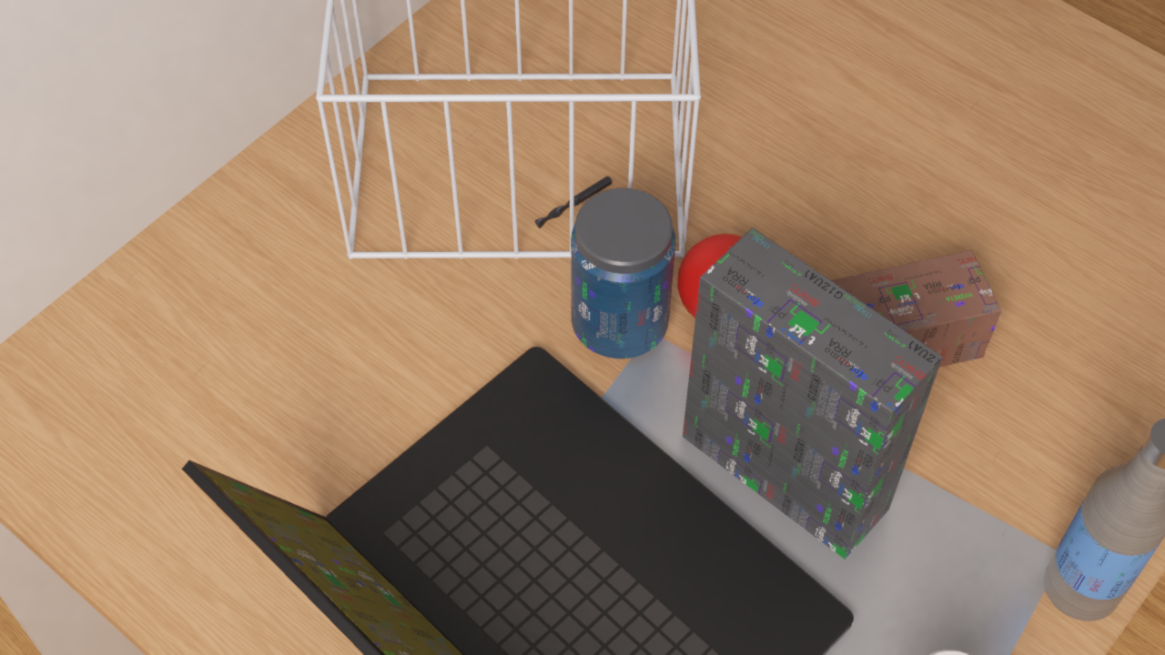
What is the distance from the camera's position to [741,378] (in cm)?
120.1

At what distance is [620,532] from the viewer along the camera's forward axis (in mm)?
1274

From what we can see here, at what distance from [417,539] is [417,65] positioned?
0.495m

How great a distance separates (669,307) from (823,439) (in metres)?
0.235

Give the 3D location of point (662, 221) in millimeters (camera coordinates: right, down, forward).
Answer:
(63, -84, 1286)

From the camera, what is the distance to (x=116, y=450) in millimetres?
1330

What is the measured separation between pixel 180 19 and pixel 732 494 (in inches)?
23.46

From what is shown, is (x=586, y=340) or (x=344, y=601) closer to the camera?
(x=344, y=601)

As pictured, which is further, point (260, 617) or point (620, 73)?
point (620, 73)

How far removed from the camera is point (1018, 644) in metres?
1.239

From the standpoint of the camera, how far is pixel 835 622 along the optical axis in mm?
1233

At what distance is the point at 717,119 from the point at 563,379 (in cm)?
33.1

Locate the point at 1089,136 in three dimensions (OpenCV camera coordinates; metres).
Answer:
(0.474, -0.178, 1.520)

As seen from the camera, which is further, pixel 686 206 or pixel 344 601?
pixel 686 206

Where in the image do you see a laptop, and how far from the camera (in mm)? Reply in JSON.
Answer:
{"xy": [538, 540], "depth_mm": 1269}

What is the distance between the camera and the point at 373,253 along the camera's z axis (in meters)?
1.434

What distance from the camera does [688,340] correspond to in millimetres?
1392

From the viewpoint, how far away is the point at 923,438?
1.339m
